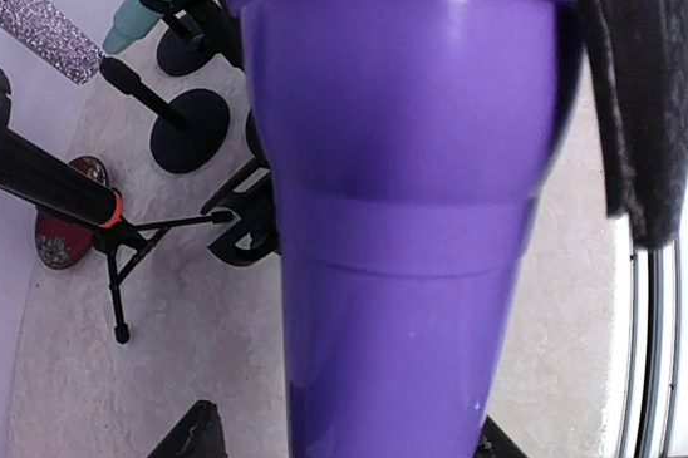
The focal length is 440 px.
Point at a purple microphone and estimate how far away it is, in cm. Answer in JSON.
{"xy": [399, 18], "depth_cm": 3.9}
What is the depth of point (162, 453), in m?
0.069
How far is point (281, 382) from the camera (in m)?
0.370
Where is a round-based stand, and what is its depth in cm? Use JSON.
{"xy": [180, 152], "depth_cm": 49.1}
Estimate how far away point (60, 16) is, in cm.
28.3
